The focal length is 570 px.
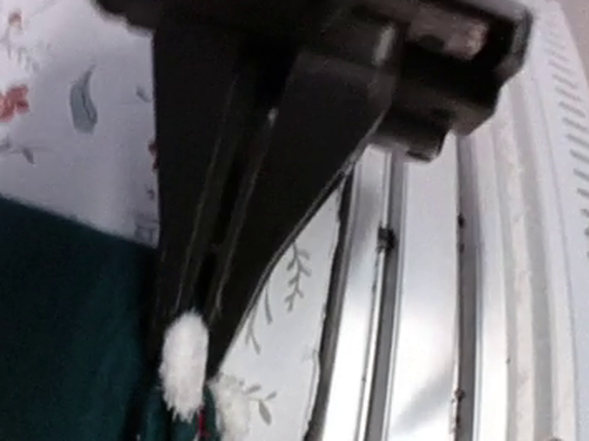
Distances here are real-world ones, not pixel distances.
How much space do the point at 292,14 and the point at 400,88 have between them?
0.110ft

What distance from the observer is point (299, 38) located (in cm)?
10.9

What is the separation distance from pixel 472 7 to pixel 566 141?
6.31 inches

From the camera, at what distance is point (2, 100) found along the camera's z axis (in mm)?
174

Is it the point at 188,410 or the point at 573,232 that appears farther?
the point at 573,232

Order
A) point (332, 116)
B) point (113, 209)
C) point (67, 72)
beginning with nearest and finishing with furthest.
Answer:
point (332, 116)
point (113, 209)
point (67, 72)

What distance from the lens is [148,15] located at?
0.376 ft

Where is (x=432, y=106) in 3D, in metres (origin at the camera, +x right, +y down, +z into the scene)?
(0.034, -0.028, 0.133)

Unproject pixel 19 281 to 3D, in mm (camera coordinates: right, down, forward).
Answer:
(-71, 16, 134)

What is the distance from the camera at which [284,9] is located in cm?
10.8

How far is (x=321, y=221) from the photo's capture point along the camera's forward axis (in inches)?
7.14

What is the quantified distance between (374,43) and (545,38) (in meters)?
0.231

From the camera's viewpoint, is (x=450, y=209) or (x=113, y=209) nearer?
(x=113, y=209)

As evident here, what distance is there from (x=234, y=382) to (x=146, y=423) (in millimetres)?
34

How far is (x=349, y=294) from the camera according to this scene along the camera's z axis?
0.556 ft

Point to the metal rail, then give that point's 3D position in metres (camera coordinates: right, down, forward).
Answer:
[525,342], at (0.077, 0.040, 0.175)

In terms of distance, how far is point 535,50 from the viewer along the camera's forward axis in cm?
27.7

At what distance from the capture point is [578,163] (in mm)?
235
